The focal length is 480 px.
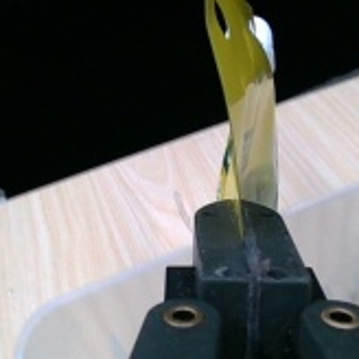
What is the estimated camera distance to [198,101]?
995 millimetres

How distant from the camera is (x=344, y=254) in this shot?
0.283 m

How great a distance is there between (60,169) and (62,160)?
0.023 metres

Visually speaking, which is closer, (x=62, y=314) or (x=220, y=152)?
(x=62, y=314)

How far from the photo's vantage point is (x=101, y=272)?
0.352 m

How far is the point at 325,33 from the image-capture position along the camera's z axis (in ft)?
3.465

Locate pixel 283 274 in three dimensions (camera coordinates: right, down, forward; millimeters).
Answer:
(18, 16, 80)

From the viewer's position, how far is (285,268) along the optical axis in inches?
3.24

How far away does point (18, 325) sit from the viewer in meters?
0.330

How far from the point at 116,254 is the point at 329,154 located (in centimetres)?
19.7

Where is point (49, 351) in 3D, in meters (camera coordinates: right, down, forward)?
(-0.063, 0.083, 0.226)

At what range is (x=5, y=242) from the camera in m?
0.391

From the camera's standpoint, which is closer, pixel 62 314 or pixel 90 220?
pixel 62 314

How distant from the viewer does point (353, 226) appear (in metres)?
0.269

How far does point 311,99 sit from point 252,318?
41.4 cm

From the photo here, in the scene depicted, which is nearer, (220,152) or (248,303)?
(248,303)

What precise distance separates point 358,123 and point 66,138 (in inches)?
25.36
